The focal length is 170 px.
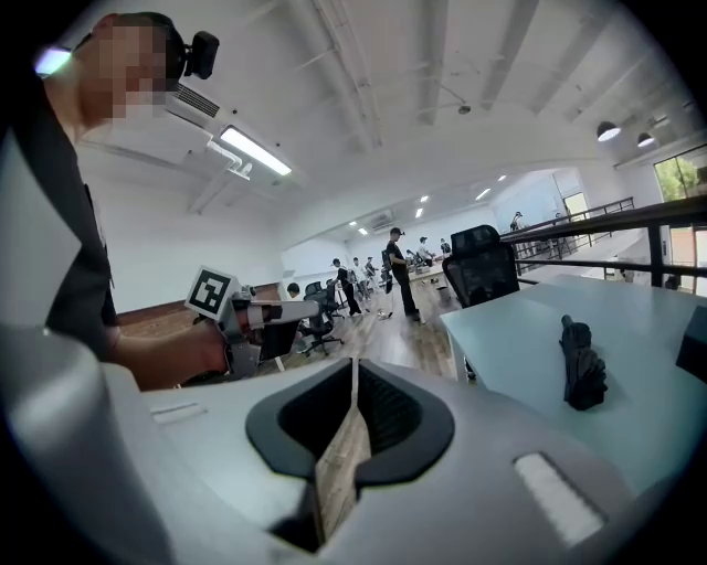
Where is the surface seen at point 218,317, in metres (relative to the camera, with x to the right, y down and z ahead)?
(-0.185, 0.054, 0.178)

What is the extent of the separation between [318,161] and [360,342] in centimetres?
337.2

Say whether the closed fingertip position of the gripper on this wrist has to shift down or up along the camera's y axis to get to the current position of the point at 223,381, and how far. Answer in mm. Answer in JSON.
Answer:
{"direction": "down", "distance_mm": 98}

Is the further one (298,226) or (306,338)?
(298,226)

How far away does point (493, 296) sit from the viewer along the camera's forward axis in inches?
35.44

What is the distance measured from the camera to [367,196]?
3.06 m

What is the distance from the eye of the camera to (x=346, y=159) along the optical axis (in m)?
2.96

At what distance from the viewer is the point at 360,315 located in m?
4.09

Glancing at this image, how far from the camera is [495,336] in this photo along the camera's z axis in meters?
0.43

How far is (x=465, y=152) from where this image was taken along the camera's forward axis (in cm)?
246.0

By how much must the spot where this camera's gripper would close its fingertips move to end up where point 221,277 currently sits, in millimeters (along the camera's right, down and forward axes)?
(-189, -51, 92)

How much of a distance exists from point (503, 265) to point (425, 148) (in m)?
3.04

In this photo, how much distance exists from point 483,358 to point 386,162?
11.622ft

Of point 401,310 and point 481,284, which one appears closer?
point 481,284

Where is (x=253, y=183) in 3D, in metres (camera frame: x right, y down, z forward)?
(-1.933, -1.710, 2.530)

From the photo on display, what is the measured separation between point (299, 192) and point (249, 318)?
393.5 cm

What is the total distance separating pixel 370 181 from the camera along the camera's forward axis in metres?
3.01

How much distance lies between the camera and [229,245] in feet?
8.18

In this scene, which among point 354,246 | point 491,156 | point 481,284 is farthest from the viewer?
point 354,246

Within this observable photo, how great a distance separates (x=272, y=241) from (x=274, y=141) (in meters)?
2.13

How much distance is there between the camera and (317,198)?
3.31m

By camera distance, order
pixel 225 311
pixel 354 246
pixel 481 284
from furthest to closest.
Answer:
1. pixel 354 246
2. pixel 481 284
3. pixel 225 311

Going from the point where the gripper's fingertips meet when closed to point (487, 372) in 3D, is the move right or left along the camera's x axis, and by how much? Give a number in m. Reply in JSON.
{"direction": "right", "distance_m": 0.322}

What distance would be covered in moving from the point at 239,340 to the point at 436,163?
371.8 centimetres

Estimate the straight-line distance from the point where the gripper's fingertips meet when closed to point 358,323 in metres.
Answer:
3.53

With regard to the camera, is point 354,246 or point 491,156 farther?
point 354,246

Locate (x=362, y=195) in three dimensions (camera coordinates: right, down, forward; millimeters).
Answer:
(86, -1587, 3081)
